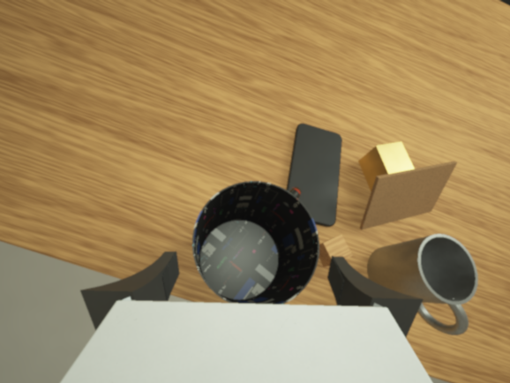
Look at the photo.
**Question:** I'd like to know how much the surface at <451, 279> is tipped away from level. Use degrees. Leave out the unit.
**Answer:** 90

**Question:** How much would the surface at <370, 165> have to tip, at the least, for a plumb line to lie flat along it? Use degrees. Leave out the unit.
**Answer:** 0

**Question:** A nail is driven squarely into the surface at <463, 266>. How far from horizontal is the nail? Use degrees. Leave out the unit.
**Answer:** 0

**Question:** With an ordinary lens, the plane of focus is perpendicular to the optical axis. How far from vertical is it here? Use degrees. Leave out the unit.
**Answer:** 65

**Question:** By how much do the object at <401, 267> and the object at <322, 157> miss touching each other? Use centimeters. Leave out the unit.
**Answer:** 6.3

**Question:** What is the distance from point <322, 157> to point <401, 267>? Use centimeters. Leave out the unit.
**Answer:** 17.0

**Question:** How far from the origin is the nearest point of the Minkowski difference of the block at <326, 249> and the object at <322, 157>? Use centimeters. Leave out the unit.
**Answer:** 1.5

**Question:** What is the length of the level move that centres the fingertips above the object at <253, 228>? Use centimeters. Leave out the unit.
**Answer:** 2.0

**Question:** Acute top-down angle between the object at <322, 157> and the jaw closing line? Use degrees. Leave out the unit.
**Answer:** 81

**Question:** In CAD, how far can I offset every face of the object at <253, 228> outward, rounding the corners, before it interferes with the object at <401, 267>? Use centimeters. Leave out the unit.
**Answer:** 11.7

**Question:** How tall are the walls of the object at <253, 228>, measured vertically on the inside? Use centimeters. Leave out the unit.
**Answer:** 11.0

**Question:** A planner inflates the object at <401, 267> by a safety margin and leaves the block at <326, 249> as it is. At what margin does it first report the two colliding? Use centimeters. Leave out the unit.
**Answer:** 3.7

